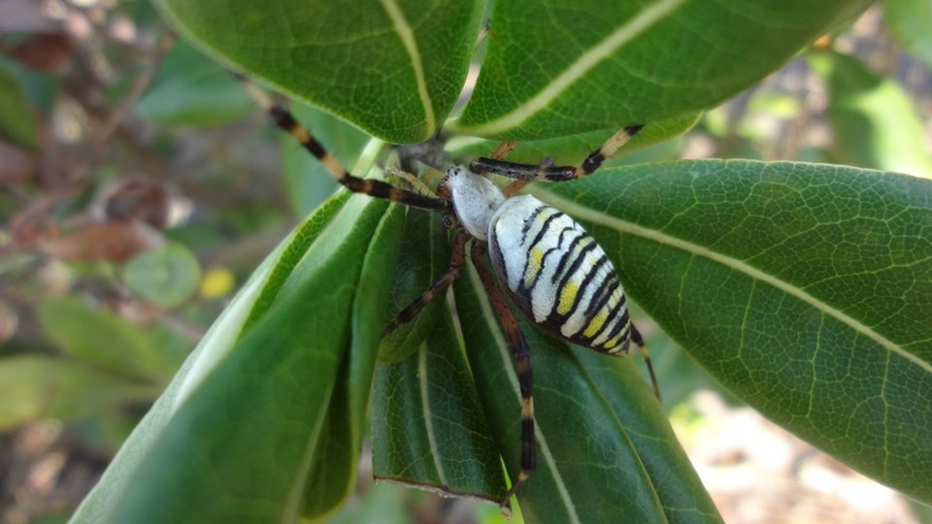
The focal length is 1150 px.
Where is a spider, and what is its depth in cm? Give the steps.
Location: (516, 254)
Edge pixels: (234, 74), (659, 394)
Size in pixels = √((659 − 234)² + (394 − 74)²) = 532 px
Actual size ≈ 3.9 cm
Distance from the camera = focal length × actual size / size in pixels = 1150 × 3.9 / 532 = 8.4 cm
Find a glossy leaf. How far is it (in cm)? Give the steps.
Location: (578, 143)
Edge pixels: (449, 148), (696, 121)
Size in pixels = √((696 − 449)² + (148 − 121)²) = 248 px
Actual size ≈ 1.9 cm
Distance from the camera = focal length × actual size / size in pixels = 1150 × 1.9 / 248 = 8.8 cm
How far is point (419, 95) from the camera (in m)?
0.07
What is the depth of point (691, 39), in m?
0.06
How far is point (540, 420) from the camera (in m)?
0.08
